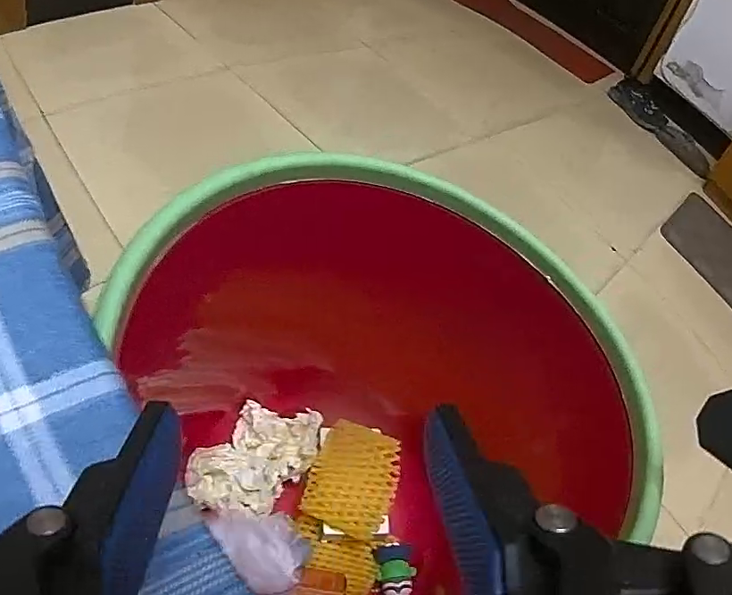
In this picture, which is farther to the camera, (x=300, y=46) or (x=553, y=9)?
(x=553, y=9)

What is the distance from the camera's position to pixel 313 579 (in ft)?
1.134

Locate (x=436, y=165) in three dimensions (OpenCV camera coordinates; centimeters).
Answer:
(17.2, -31.0, 127.4)

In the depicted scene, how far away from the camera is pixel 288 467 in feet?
1.287

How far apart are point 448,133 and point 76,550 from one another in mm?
1422

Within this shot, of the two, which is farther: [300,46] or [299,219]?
[300,46]

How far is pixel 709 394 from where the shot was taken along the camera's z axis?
1057 mm

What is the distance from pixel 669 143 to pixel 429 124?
113.4cm

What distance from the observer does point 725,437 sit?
12.8 cm

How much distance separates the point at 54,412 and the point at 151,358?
0.108 meters

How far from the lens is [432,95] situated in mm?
1501

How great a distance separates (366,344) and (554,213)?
1061 millimetres

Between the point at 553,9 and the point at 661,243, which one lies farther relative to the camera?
the point at 553,9

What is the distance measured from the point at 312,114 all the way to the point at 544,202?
60.9 cm

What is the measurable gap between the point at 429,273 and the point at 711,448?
204mm

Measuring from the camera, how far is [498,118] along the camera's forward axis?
1.532 metres

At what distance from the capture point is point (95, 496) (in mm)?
80

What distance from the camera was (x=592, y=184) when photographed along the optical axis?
4.764 feet

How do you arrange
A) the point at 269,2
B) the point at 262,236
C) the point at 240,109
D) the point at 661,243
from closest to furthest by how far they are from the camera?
the point at 262,236
the point at 240,109
the point at 661,243
the point at 269,2

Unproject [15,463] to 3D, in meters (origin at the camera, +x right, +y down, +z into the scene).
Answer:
(-0.096, 0.048, 0.126)

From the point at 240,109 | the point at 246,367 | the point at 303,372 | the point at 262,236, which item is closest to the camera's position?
the point at 262,236

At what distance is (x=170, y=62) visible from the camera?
1.247m

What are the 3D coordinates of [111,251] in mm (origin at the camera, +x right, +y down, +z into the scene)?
(-428, -76, 853)
